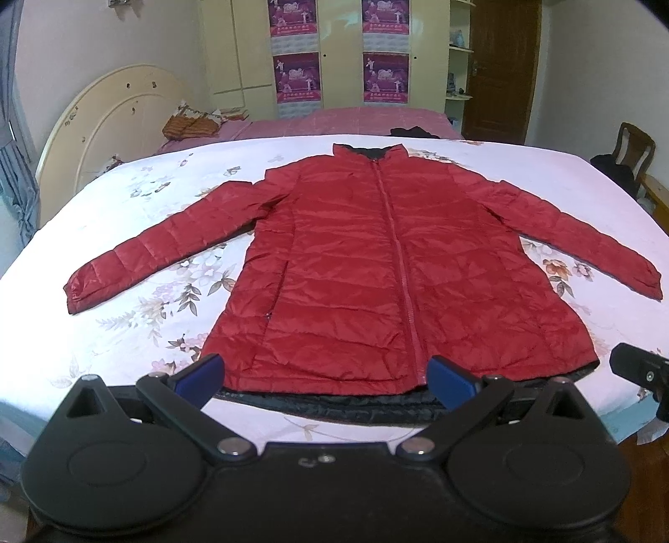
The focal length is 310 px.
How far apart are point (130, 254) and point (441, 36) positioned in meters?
2.694

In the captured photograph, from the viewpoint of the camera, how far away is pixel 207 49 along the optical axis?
1901mm

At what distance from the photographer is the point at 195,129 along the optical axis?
1.679m

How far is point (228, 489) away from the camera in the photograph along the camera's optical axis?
0.048 meters

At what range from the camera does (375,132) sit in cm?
154.9

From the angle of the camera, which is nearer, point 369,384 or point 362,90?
point 369,384

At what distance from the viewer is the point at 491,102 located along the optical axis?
8.008 feet

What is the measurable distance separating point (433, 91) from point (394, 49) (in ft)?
1.634

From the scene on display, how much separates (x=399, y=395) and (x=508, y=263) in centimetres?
26.8

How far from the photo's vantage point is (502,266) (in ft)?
1.289

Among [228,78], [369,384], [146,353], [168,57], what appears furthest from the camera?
[228,78]

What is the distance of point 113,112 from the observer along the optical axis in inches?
43.94

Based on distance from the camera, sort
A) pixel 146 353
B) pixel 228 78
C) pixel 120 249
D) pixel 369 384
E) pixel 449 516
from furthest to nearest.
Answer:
pixel 228 78 → pixel 120 249 → pixel 146 353 → pixel 369 384 → pixel 449 516

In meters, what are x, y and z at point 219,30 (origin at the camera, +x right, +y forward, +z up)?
(-0.880, 1.794, 2.072)

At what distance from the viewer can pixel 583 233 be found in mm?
452

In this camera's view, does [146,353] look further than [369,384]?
Yes

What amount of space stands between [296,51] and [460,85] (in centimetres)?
159.3

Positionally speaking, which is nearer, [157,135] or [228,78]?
[157,135]

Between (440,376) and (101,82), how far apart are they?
5.849ft

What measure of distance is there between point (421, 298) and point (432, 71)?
8.475 feet

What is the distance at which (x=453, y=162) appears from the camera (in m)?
0.683

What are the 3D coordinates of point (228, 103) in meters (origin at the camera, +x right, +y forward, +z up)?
(-0.856, 2.281, 1.568)

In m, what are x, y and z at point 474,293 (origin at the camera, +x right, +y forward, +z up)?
(0.185, 0.360, -0.012)
